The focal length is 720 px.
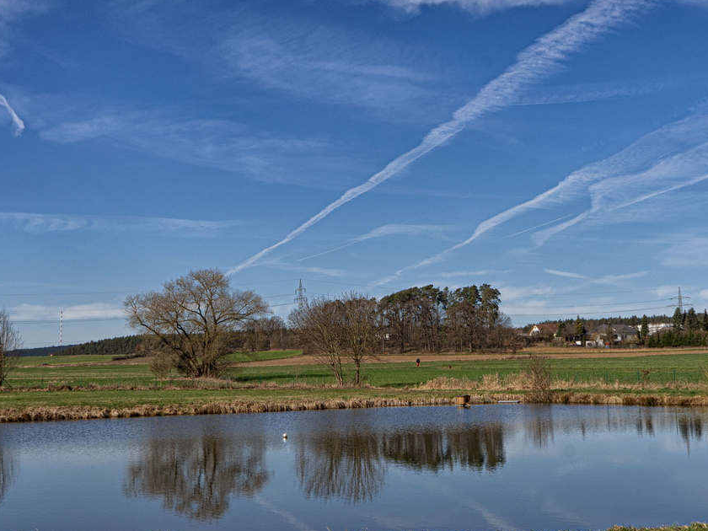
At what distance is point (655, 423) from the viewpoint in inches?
1278

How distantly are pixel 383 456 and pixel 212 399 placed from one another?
65.7 feet

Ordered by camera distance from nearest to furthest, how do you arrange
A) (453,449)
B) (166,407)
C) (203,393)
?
1. (453,449)
2. (166,407)
3. (203,393)

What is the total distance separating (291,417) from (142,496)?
730 inches

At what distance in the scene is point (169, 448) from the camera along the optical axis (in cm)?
2780

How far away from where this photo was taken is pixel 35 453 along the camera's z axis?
27444 mm

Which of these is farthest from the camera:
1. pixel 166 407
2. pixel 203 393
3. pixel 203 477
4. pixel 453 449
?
pixel 203 393

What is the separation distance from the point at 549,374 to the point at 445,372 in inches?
836

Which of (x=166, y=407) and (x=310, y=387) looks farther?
(x=310, y=387)

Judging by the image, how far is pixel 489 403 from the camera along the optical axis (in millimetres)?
44313

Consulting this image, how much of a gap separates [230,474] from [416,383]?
3409 centimetres

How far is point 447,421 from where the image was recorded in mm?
35928

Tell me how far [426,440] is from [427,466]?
20.0 ft

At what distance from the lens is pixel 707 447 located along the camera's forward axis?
25388mm

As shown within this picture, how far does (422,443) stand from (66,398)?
999 inches

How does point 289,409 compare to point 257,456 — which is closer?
point 257,456

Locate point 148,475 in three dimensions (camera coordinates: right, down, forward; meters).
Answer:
(-6.15, 6.34, 22.53)

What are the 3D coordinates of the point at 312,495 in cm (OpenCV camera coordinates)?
(-105, 599, 1923)

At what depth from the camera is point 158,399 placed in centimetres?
4384

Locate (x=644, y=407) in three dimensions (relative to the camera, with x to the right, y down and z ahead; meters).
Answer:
(15.99, 7.84, 39.11)

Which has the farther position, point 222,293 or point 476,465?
point 222,293

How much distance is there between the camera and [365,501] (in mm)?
18156

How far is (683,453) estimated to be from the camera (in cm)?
2418
